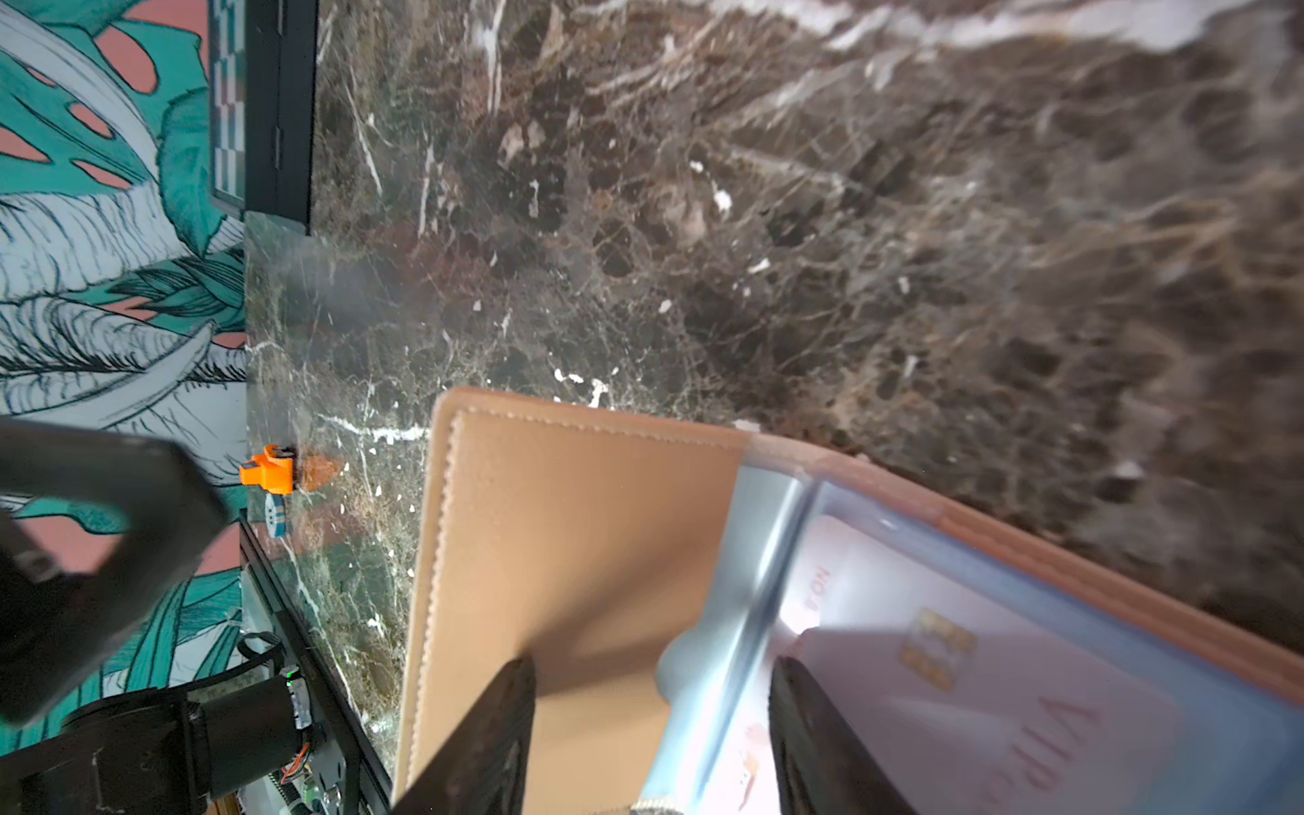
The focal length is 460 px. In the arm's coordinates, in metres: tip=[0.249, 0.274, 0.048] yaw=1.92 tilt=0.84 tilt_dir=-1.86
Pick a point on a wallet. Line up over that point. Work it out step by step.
Wallet: pixel (654, 553)
Spot straight below the gripper: (681, 658)
Offset right in the picture ≈ 0.001 m
Offset up in the picture ≈ 0.025 m
Picture right, in the arm's axes = (cos(yaw), sin(yaw)) = (cos(1.92), sin(1.92)) = (-0.342, 0.940)
Picture up, in the arm's axes = (-sin(yaw), cos(yaw)) = (-0.940, -0.342)
Move = offset right · picture right + offset up · picture up = 0.001 · (-0.342, 0.940) + 0.025 · (-0.940, -0.342) = (-0.024, -0.008) m
Goal = tip + move = (0.249, 0.274) + (-0.024, -0.008) = (0.225, 0.266) m
Length of the move = √((-0.024)² + (-0.008)²) = 0.025 m
Already lined up (within 0.02 m)? 0.025 ≥ 0.02, so no
